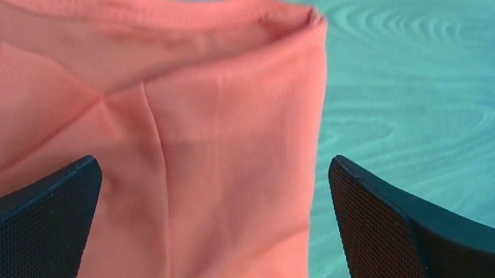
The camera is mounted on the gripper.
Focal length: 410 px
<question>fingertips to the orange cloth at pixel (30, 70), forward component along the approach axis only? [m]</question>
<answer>Approx. 0.028m.</answer>
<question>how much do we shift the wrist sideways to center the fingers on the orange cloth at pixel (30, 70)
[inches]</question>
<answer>Maybe 2.7in left.</answer>
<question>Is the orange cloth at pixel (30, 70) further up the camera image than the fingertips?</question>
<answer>Yes.</answer>
